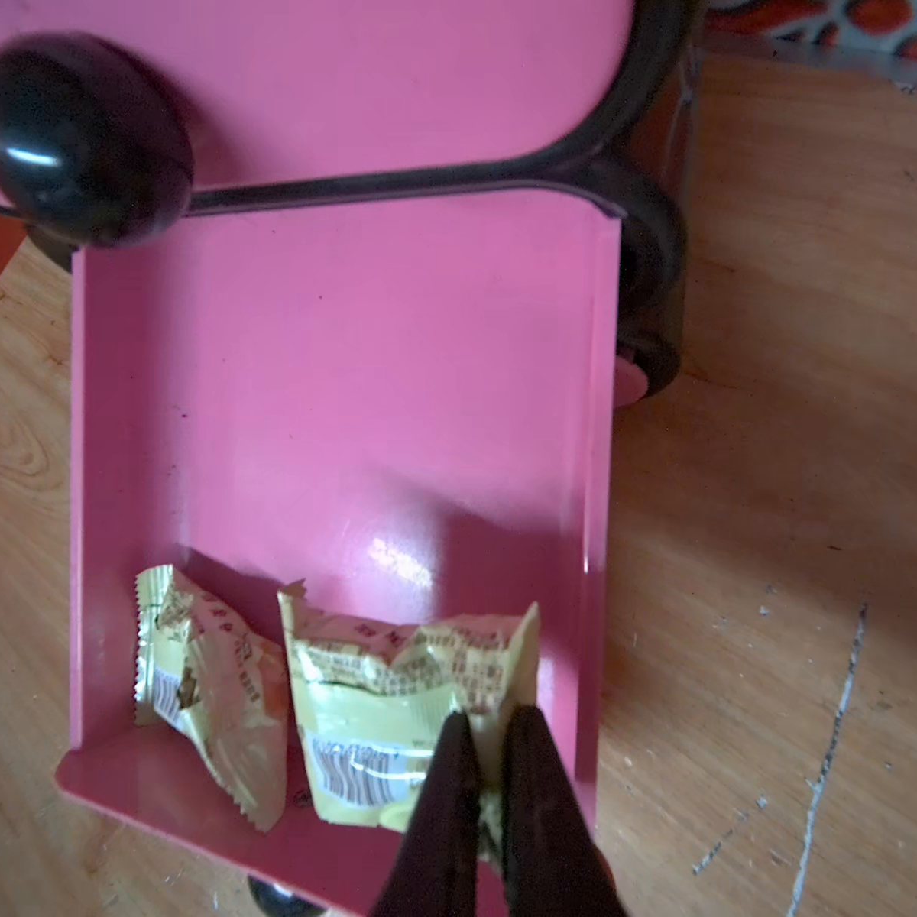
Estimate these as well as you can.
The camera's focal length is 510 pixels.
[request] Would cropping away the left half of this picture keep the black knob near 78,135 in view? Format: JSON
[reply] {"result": "no"}
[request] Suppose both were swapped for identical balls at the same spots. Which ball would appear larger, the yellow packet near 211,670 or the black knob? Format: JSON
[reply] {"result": "the black knob"}
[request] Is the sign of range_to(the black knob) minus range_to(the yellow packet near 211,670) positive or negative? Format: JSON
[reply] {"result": "negative"}
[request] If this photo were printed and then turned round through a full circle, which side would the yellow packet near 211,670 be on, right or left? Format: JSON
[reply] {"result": "left"}
